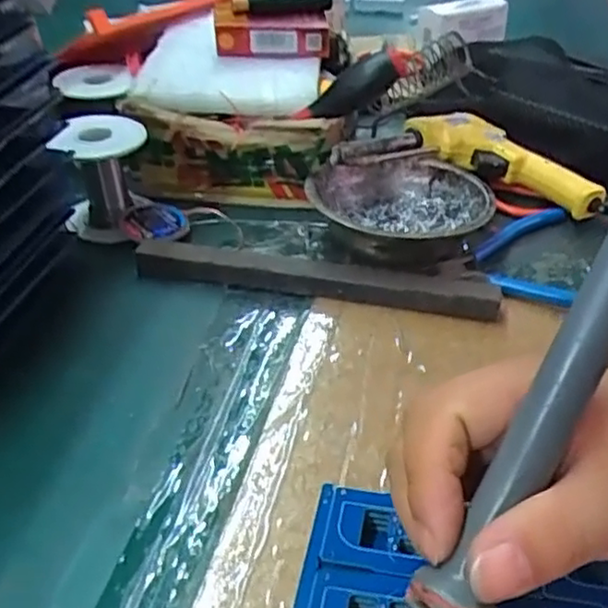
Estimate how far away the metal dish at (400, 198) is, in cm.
48.9
